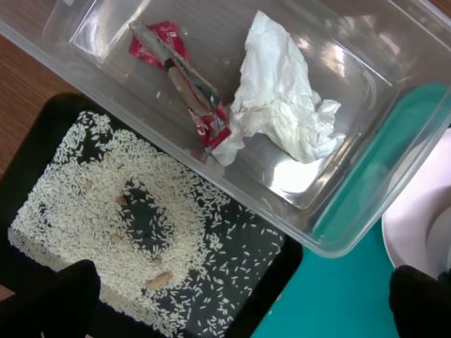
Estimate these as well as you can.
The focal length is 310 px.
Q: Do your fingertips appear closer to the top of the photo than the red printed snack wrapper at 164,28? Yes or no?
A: No
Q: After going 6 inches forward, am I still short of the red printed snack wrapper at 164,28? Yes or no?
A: Yes
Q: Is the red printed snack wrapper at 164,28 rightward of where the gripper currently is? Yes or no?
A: No
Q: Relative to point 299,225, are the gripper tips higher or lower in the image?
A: Lower
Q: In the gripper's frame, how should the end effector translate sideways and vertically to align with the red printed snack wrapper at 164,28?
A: 3.0 inches left and 2.6 inches up
